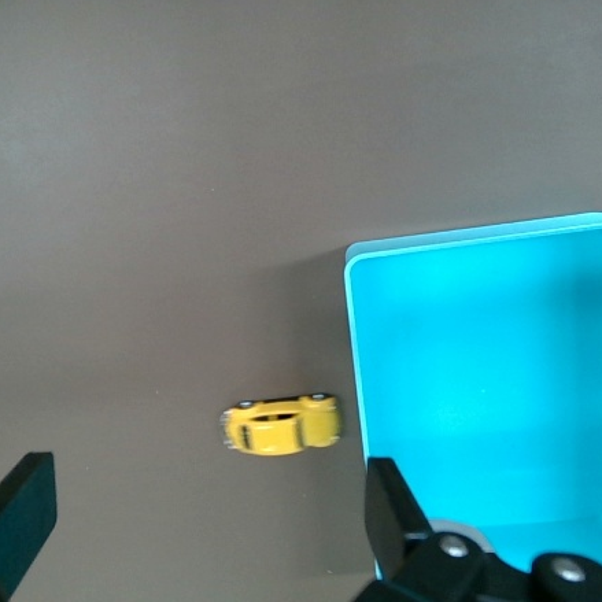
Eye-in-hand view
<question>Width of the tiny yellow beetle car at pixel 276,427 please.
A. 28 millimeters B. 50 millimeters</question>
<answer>B</answer>
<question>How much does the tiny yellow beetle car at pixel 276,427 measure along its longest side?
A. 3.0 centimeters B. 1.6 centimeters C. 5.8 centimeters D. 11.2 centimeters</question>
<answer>D</answer>
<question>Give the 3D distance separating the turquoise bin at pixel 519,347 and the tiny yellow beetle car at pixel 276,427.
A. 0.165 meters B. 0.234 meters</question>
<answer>B</answer>
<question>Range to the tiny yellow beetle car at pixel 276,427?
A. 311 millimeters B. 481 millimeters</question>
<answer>B</answer>
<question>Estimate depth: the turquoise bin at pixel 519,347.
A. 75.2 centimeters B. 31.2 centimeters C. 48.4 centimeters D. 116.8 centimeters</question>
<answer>C</answer>
